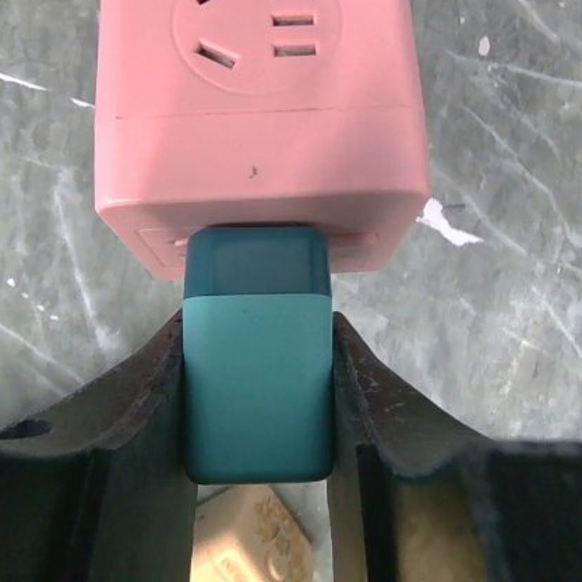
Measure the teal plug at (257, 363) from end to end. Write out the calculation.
Physical size ≈ 4.5 cm
Opposite edges: (256, 227), (259, 481)
Size in the image = √((259 - 256)² + (481 - 227)²) = 254 px
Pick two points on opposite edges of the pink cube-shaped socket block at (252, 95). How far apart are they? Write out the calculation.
Physical size ≈ 5.7 cm
Opposite edges: (97, 102), (421, 89)
Size in the image = √((421 - 97)² + (102 - 89)²) = 324 px
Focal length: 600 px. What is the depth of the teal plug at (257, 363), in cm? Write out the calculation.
Depth = focal length × physical size / size in the image = 600 × 4.5 / 254 = 10.6 cm
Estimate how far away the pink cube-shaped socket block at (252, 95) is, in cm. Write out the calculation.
Depth = focal length × physical size / size in the image = 600 × 5.7 / 324 = 10.6 cm
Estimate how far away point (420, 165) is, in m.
0.103
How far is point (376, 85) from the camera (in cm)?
10.5
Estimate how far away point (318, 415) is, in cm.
10.5
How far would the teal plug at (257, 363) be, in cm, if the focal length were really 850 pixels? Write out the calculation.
Depth = focal length × physical size / size in the image = 850 × 4.5 / 254 = 15.1 cm
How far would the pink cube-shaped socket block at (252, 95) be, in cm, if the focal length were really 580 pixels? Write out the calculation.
Depth = focal length × physical size / size in the image = 580 × 5.7 / 324 = 10.2 cm
